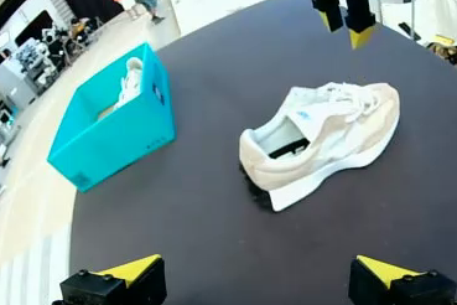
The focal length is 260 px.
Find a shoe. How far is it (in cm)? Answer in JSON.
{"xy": [322, 137], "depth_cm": 32.6}
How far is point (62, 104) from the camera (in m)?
3.643
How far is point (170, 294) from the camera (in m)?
0.346
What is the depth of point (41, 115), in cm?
397.1
